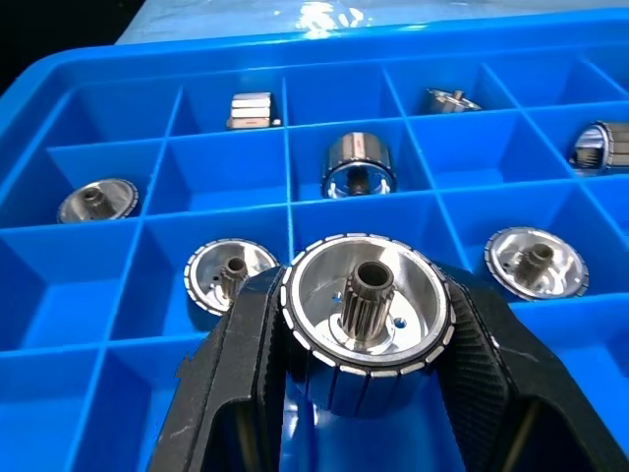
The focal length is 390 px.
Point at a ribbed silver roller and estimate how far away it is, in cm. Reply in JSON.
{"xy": [367, 320], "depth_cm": 7.3}
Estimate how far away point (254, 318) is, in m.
0.073
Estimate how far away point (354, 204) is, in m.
0.141
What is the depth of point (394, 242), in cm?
8.8
